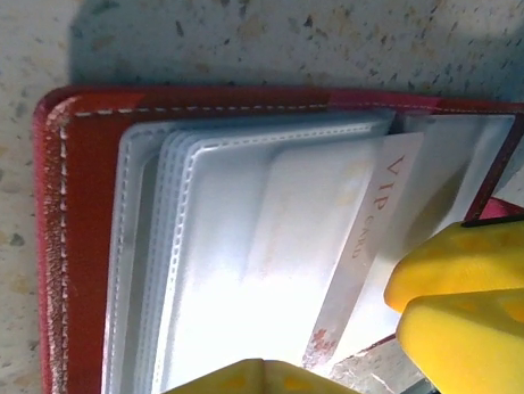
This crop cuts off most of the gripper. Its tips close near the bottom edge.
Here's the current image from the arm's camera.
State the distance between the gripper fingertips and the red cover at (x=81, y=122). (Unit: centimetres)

I estimate 6.3 centimeters.

